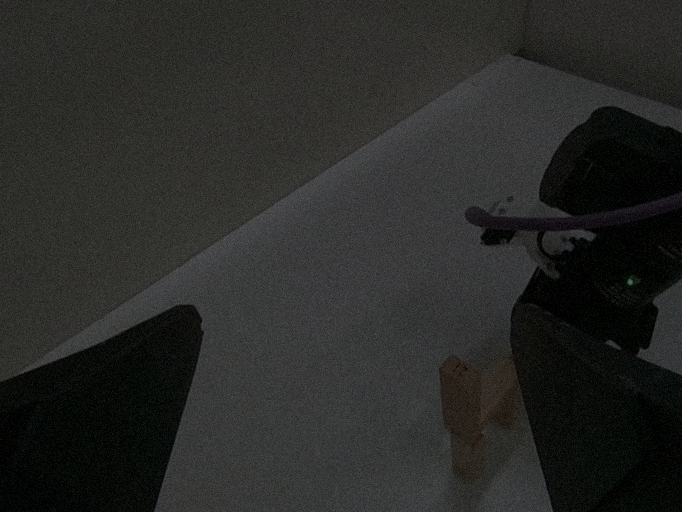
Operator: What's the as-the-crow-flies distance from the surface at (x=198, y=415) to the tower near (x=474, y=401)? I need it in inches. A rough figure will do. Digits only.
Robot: 12
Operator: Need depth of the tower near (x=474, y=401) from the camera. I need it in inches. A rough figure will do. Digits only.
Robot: 14
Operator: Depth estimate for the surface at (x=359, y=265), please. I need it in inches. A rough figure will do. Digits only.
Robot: 25
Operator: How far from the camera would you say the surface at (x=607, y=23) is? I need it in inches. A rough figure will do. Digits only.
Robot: 31
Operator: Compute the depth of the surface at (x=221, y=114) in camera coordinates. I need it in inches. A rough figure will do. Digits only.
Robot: 24
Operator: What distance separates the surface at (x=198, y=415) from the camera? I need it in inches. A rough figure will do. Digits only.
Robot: 21
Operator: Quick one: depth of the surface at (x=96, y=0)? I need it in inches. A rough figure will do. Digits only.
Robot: 19
